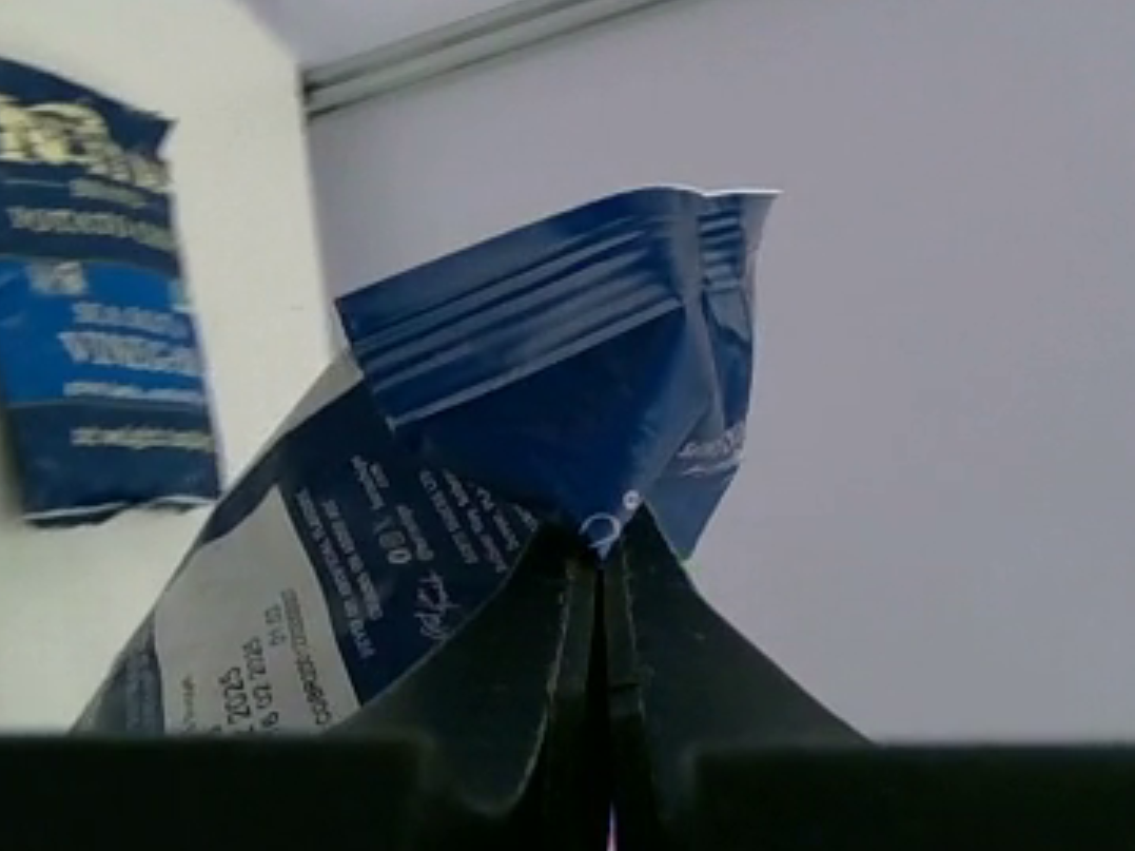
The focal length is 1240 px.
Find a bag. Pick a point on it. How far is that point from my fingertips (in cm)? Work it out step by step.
Where the fingertips would meet: pixel (609, 535), depth ≈ 14.9 cm
Bag: pixel (61, 181), depth ≈ 55.3 cm
Forward = object depth − fingertip depth = 55.3 − 14.9 = 40.4 cm
Right of the fingertips ≈ -25.2 cm
Down from the fingertips ≈ -10.6 cm
Distance = √(forward² + right² + down²) = √(40.4² + (-25.2)² + (-10.6)²) = 48.8 cm
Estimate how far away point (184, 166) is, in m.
0.717
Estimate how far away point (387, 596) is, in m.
0.141
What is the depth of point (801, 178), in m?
0.868
